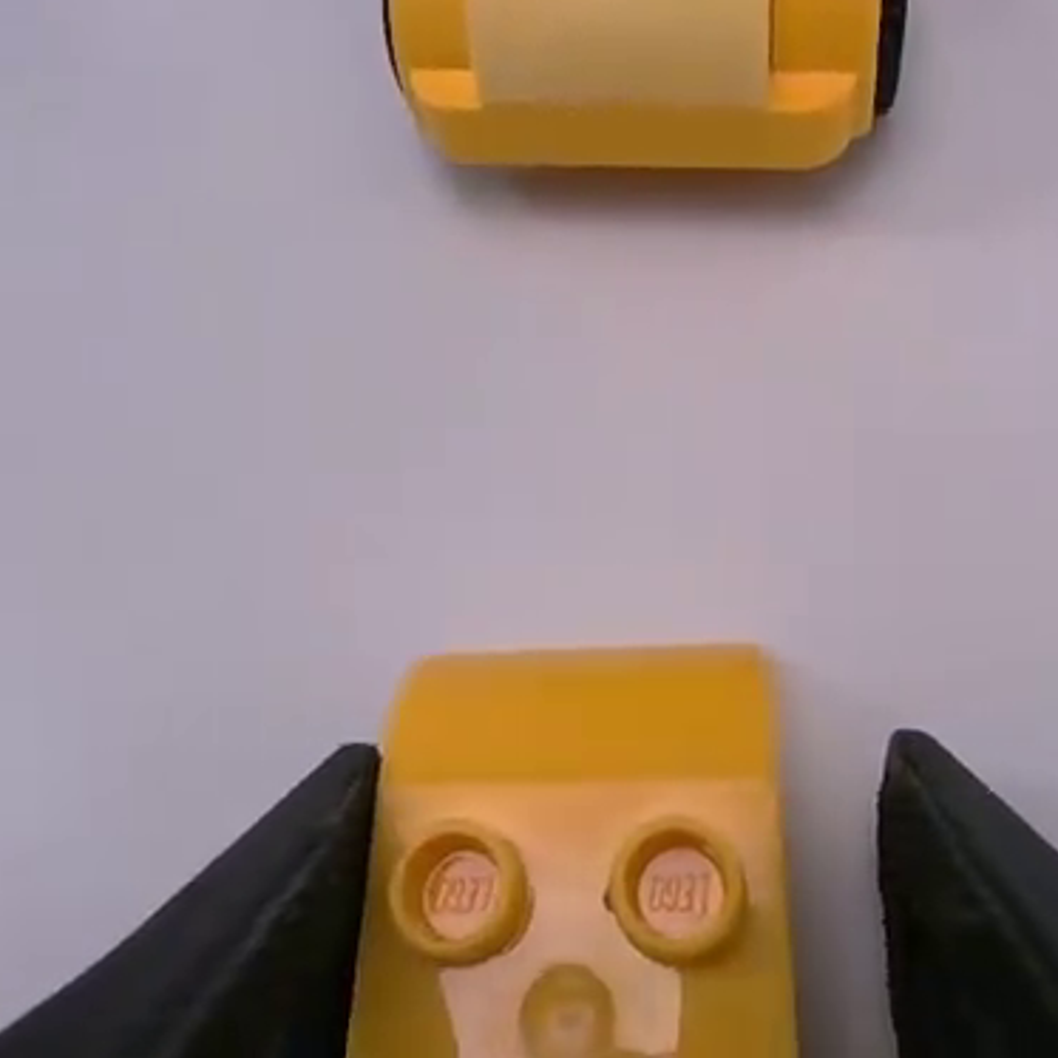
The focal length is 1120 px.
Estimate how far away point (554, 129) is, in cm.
12.9
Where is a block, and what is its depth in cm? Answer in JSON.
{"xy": [577, 719], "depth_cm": 9.1}
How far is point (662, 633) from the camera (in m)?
0.114
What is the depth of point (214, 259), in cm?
14.6
